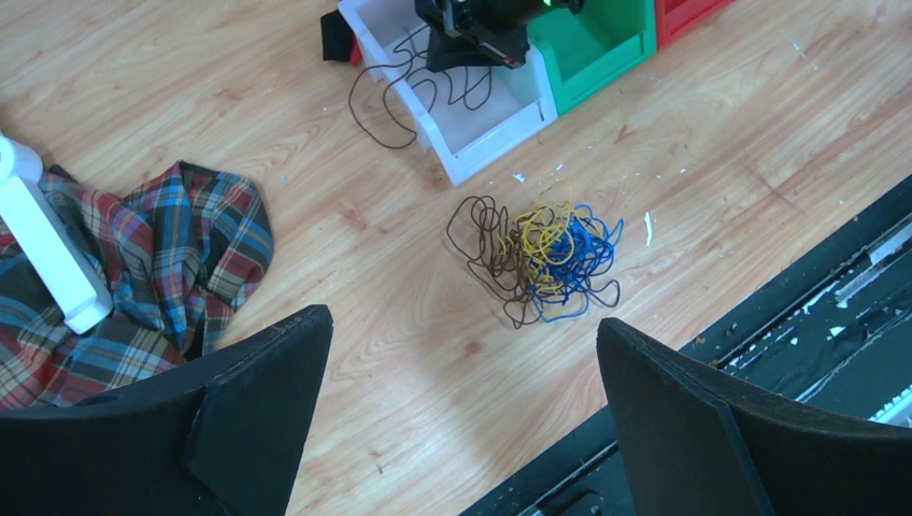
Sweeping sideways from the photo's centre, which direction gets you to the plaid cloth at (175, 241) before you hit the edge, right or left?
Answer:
left
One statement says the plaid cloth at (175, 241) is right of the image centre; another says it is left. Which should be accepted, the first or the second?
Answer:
the second
